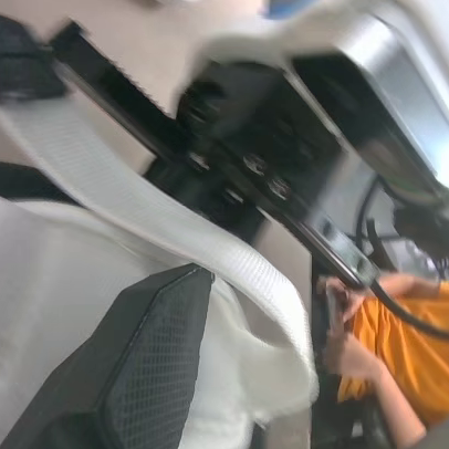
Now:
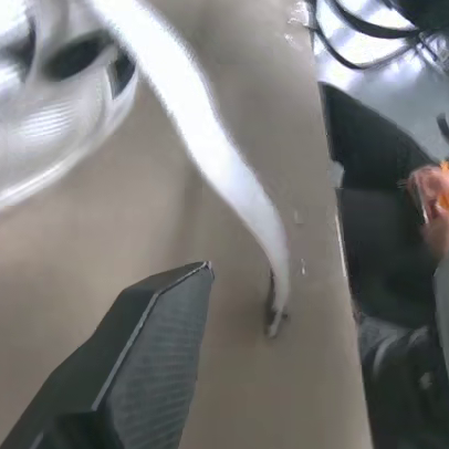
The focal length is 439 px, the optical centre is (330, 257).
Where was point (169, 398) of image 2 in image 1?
on the gripper
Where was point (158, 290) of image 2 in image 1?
on the gripper
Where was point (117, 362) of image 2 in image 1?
on the gripper
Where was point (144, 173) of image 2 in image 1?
hidden
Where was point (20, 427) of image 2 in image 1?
on the gripper
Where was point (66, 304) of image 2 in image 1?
out of view
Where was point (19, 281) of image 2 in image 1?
out of view
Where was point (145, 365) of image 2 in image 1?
on the gripper
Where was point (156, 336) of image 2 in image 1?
on the gripper
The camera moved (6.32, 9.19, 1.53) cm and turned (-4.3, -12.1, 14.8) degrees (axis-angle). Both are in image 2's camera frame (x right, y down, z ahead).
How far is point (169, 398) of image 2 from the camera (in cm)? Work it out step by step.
Match in image 1: it moves with the camera, so can't triangulate
Estimated depth ≈ 7.3 cm
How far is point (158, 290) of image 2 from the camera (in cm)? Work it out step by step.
Match in image 1: it moves with the camera, so can't triangulate
Estimated depth ≈ 7.7 cm
